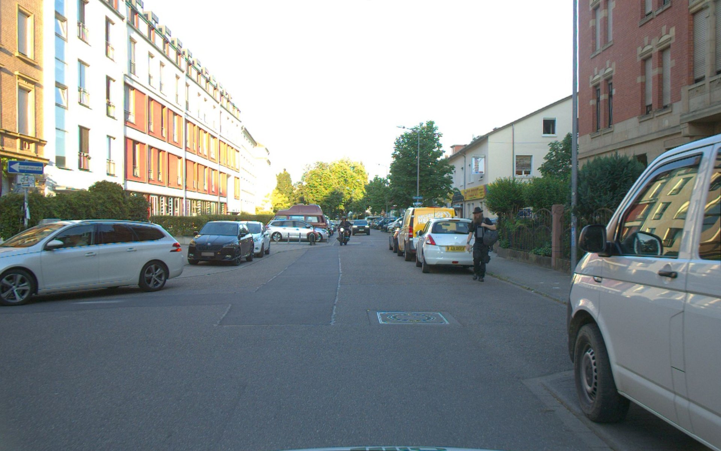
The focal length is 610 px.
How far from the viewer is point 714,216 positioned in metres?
3.29

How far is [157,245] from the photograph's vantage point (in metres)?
12.8

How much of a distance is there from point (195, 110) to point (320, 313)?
5365 centimetres

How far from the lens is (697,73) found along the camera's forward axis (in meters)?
18.9

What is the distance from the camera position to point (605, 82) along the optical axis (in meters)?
28.0

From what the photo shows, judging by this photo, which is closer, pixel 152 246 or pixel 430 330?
pixel 430 330

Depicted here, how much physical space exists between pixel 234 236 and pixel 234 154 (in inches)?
2385

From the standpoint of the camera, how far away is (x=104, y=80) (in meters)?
37.3

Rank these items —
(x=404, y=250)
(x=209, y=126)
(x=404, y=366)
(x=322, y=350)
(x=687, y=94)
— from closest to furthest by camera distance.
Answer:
1. (x=404, y=366)
2. (x=322, y=350)
3. (x=687, y=94)
4. (x=404, y=250)
5. (x=209, y=126)

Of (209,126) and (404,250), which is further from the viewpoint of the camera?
(209,126)

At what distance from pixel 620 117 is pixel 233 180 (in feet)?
196

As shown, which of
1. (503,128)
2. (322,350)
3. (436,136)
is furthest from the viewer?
(436,136)

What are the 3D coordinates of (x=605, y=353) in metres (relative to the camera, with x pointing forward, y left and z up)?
(4.43, -1.75, -0.92)

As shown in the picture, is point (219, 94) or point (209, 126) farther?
point (219, 94)

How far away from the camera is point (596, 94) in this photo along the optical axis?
28.9 metres

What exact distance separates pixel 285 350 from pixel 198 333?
1.60 metres

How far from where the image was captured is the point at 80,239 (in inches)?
470

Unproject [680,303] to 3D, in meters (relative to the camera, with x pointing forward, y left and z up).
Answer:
(3.45, -1.79, -0.44)

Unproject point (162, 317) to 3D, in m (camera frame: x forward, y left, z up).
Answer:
(8.83, 2.97, -1.33)

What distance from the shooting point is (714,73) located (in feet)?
58.4

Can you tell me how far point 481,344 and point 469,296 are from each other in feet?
13.8

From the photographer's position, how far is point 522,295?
38.1 ft

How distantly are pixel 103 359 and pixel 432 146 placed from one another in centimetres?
4601
